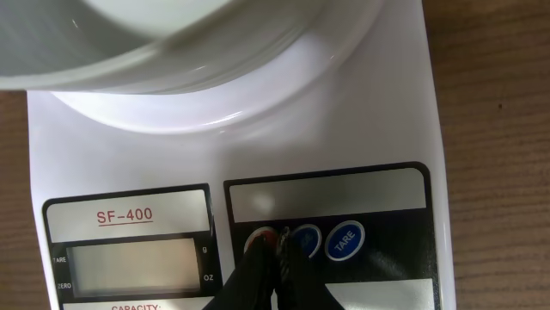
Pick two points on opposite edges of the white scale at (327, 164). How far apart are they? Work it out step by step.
True span ≈ 15.0 cm
Opposite edges: (32, 187), (443, 153)
Span in pixels = √((443 − 32)² + (187 − 153)²) = 412 px
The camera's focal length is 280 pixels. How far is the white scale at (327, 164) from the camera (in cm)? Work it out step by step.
Distance = focal length × true span / span in pixels = 280 × 15.0 / 412 = 10.2 cm
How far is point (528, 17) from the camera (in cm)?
10.6
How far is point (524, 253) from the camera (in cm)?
10.2
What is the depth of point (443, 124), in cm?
10.8
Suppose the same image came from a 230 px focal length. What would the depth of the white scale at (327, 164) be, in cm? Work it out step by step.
Distance = focal length × true span / span in pixels = 230 × 15.0 / 412 = 8.4 cm
